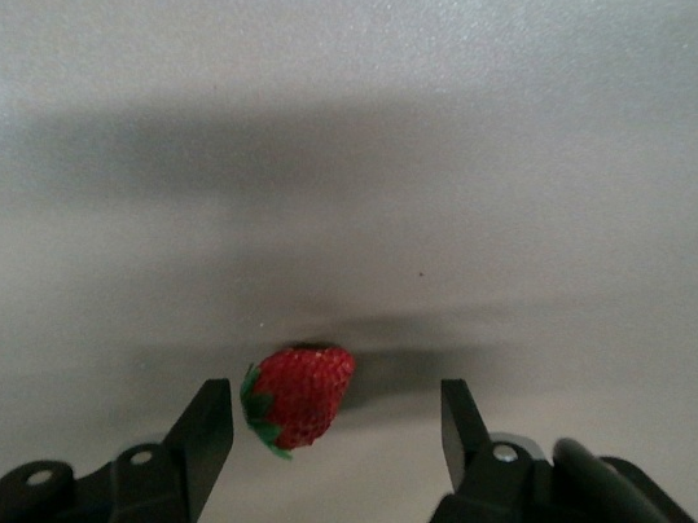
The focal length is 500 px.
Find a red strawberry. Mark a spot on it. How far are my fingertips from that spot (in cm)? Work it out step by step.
Where the fingertips would meet: pixel (327, 396), depth ≈ 16.4 cm
Red strawberry: pixel (293, 392), depth ≈ 14.8 cm
Forward = object depth − fingertip depth = 14.8 − 16.4 = -1.6 cm
Right of the fingertips ≈ -0.9 cm
Down from the fingertips ≈ -0.7 cm
Total distance = √(forward² + right² + down²) = √((-1.6)² + (-0.9)² + (-0.7)²) = 2.0 cm
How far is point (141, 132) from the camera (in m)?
0.145
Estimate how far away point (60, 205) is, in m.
0.150
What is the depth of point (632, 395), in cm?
17.0
